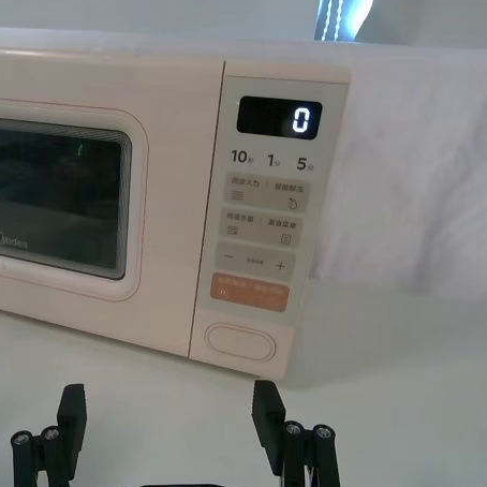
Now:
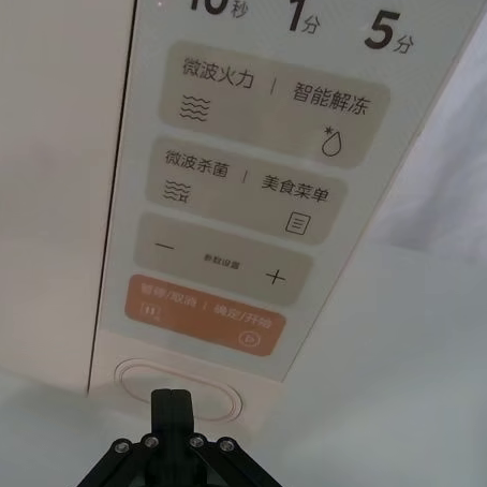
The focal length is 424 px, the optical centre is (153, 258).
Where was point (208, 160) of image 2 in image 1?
[244, 215]
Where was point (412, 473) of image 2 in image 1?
[392, 403]
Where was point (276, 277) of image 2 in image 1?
[281, 266]
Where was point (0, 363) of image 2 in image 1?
[138, 340]
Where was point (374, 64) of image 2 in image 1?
[302, 175]
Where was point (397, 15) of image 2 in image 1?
[305, 158]
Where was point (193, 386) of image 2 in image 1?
[247, 337]
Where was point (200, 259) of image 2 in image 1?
[245, 261]
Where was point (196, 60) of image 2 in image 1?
[237, 178]
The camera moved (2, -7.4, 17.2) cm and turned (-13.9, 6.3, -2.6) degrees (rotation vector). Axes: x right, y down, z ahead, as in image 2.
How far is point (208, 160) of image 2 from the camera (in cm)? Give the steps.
Match in image 1: (244, 215)
Lens distortion: small
With the camera's turn undone = (244, 215) rotated by (13.9, -6.3, 2.6) degrees = (204, 111)
Disparity in y = 111 - 160 = -49 px
Pixels from centre = 111 - 258 = -147 px
Depth = (focal length * move down - pixels from centre * move ahead) / disparity = (424 * (-7.4) - (-147) * 17.2) / (-49) = (-3137.6 - (-2528.4)) / (-49) = -609.2 / (-49) = 12.4 cm
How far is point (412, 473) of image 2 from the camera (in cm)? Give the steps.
Match in image 1: (392, 403)
Lens distortion: small
With the camera's turn undone = (392, 403) rotated by (13.9, -6.3, 2.6) degrees = (320, 299)
Disparity in y = 299 - 473 = -174 px
Pixels from centre = 299 - 258 = 41 px
Depth = (focal length * move down - pixels from centre * move ahead) / disparity = (424 * (-7.4) - 41 * 17.2) / (-174) = (-3137.6 - 705.2) / (-174) = -3842.8 / (-174) = 22.1 cm
